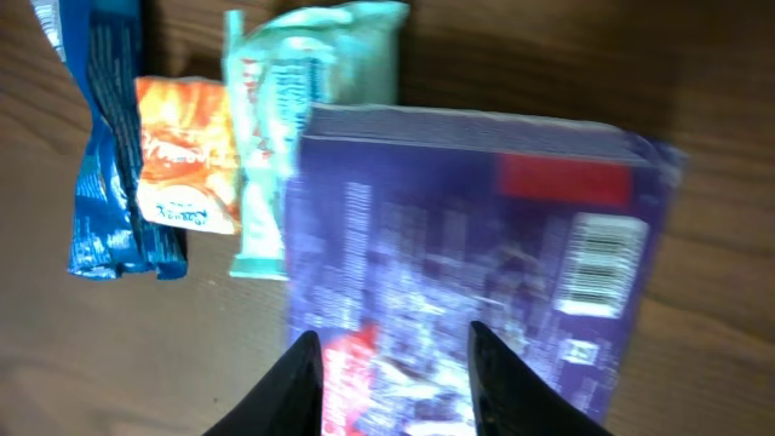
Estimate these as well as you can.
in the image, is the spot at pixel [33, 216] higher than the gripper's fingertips Yes.
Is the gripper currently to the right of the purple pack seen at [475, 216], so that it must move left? No.
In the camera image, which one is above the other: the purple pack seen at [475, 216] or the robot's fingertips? In the camera image, the purple pack seen at [475, 216] is above the robot's fingertips.
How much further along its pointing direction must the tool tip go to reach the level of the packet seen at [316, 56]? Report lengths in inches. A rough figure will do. 3 inches.
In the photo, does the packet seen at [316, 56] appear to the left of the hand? Yes.
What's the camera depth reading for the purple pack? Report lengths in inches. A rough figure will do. 4 inches.
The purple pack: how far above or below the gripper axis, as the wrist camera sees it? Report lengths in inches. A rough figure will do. Up: 1 inch.
